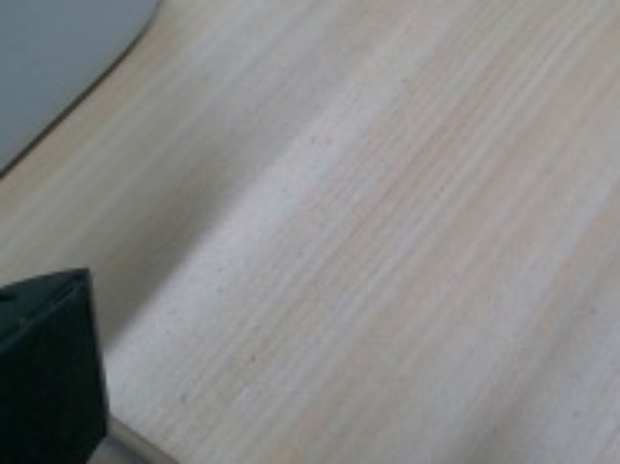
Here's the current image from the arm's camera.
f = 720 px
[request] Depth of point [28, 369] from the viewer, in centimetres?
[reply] Approximately 7.6 centimetres.
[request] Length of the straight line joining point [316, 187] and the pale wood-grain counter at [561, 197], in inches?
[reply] About 2.2 inches.
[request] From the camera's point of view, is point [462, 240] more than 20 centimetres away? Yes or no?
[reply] No.
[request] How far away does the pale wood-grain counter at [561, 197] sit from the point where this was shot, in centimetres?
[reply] Approximately 16.3 centimetres.
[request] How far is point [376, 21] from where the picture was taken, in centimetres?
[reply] About 18.4 centimetres from the camera.
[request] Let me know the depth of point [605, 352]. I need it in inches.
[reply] Point [605, 352] sits about 5.8 inches away.
